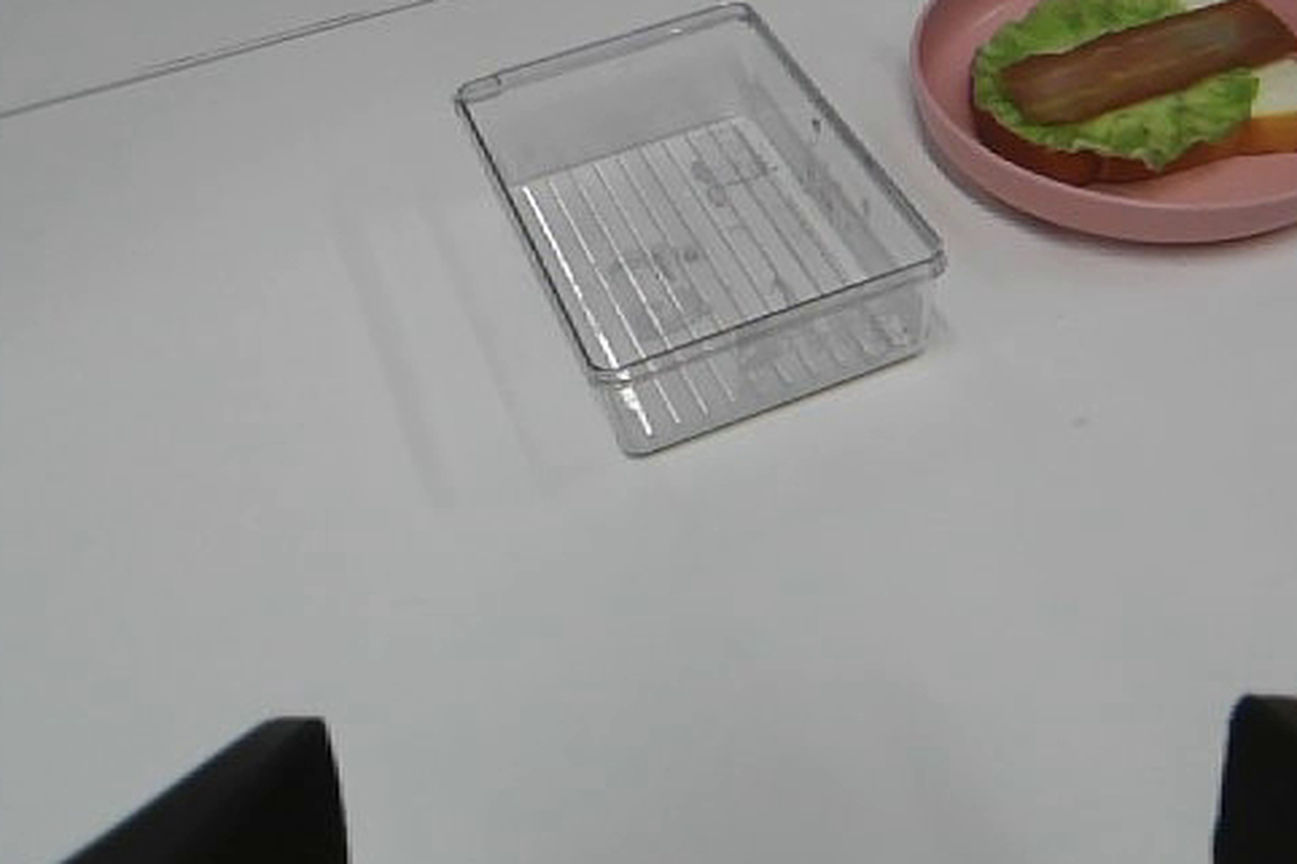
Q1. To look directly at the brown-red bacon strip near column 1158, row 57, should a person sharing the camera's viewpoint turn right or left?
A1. right

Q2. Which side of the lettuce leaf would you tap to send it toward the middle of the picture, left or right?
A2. right

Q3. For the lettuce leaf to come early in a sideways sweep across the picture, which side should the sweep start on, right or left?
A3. right

